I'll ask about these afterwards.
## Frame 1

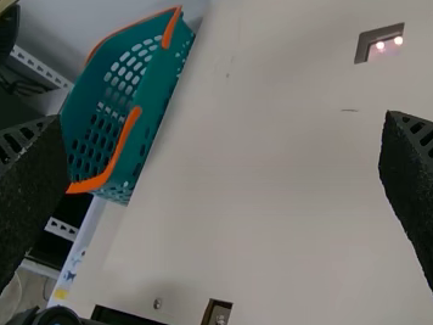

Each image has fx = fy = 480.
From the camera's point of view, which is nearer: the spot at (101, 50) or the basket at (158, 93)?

Looks like the basket at (158, 93).

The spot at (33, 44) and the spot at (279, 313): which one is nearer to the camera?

That's the spot at (279, 313).

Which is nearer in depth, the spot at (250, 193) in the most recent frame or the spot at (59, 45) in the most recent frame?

Should be the spot at (250, 193) in the most recent frame.

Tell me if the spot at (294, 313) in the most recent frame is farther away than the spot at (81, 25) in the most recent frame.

No.

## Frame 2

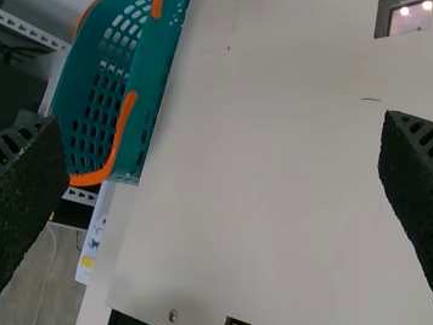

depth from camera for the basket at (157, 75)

743 mm from the camera.

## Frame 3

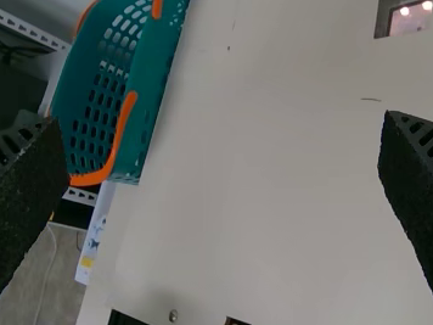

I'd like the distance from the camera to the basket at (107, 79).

952 mm or so.

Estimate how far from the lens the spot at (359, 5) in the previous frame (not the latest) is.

Looks like 517 mm.

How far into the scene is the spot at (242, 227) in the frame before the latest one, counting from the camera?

Approximately 552 mm.

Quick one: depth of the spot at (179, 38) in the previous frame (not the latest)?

Approximately 772 mm.

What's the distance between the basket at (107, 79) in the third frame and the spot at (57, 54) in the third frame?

Close to 486 mm.

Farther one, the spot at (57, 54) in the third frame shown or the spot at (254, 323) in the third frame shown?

The spot at (57, 54) in the third frame shown, by depth.

